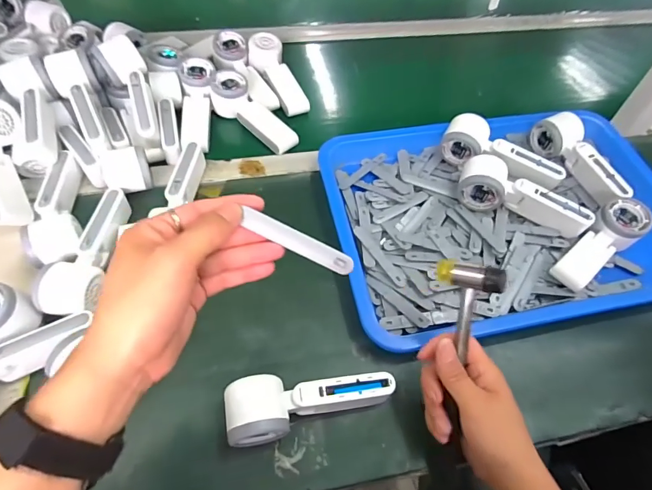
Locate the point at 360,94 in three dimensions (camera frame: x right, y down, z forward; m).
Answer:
(0.148, -0.648, 1.768)

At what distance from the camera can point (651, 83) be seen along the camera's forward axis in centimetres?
63.1

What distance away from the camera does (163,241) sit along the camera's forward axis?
0.266 meters

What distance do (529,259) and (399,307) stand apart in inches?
7.03

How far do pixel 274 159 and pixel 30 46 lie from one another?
1.547 feet

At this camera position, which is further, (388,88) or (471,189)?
(388,88)

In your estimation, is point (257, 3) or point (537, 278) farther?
point (257, 3)

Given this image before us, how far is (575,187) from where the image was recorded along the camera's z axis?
24.15 inches

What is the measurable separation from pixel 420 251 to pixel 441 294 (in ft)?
0.208

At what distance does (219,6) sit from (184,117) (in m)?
0.618

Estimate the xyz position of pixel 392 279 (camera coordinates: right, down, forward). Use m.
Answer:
(0.081, 0.042, 0.501)

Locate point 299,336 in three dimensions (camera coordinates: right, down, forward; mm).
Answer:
(-32, 109, 487)

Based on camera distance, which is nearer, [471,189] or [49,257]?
[49,257]

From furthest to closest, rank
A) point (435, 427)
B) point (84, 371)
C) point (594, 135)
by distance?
point (594, 135) → point (435, 427) → point (84, 371)

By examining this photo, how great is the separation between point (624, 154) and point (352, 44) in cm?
129.4

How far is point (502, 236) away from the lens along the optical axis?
52.8 cm

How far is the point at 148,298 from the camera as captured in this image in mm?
237

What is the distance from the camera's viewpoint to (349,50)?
1.686 meters

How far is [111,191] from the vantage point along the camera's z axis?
52.8 cm

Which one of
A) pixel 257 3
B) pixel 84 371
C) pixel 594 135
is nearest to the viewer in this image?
pixel 84 371

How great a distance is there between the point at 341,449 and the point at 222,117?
0.538 meters

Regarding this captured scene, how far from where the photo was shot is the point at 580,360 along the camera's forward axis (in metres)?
0.462

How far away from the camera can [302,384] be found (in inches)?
16.06
